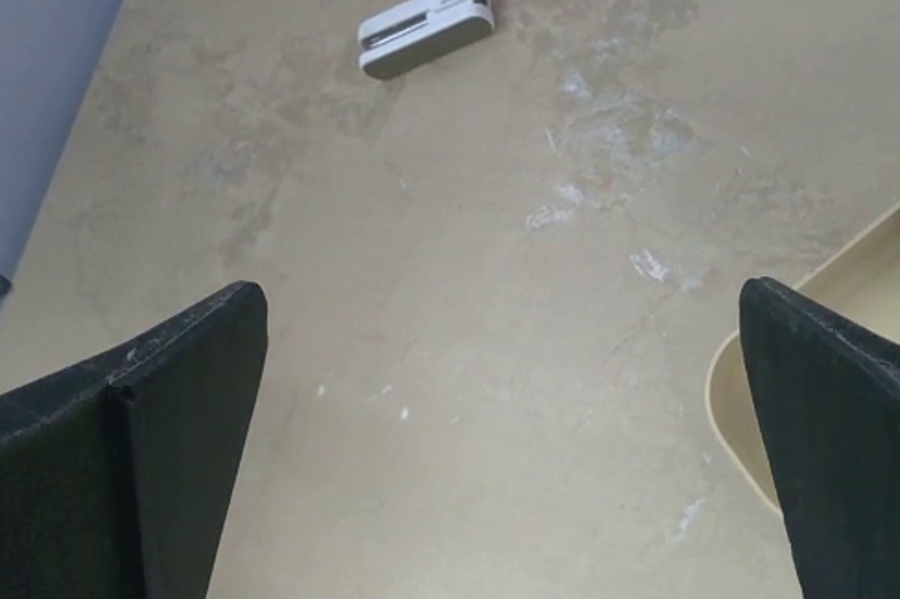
Query: How much farther forward along the approach axis is the tan oval tray at <882, 281> than the fingertips?
Result: 0.138 m
Query: Does the end effector have to travel left to line up with the tan oval tray at <882, 281>? Return a boolean.
Result: false
